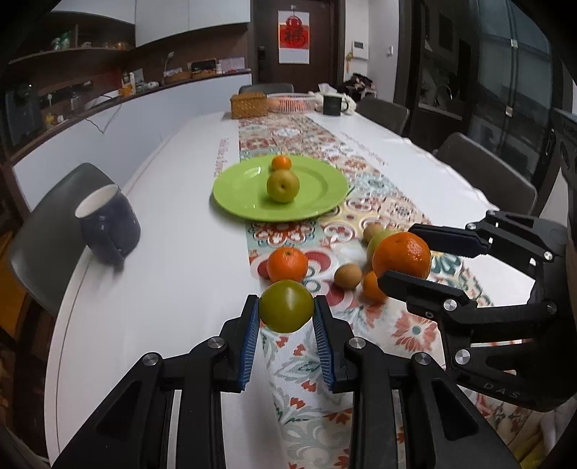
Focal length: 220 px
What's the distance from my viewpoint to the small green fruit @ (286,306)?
108 mm
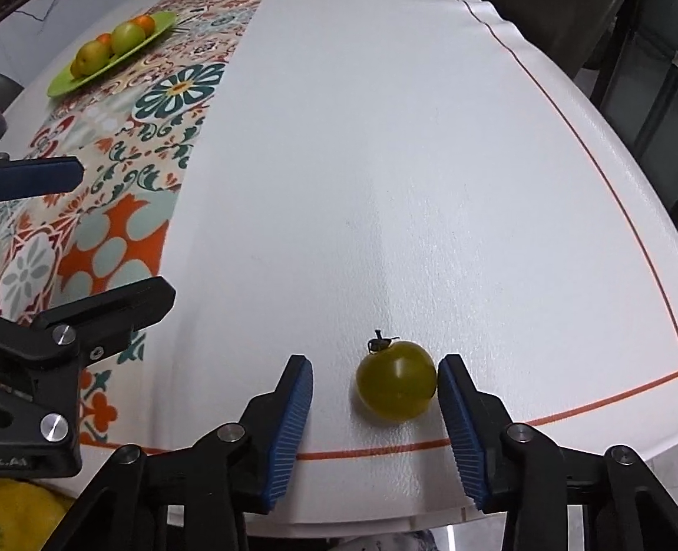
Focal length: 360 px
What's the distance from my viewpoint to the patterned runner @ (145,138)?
244 mm
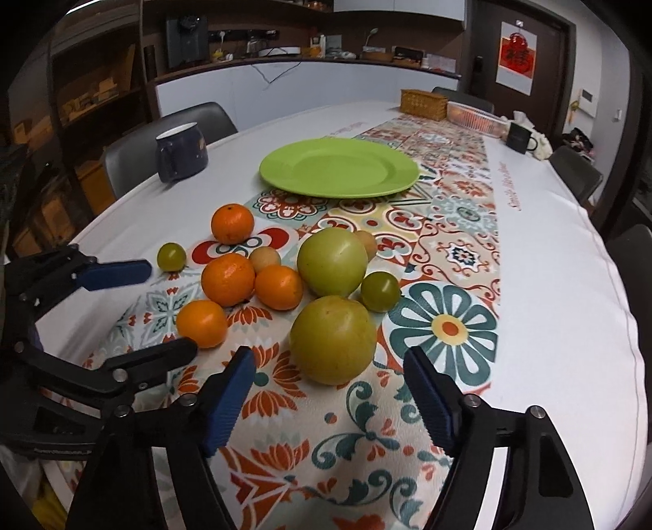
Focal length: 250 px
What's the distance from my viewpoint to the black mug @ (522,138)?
551 mm
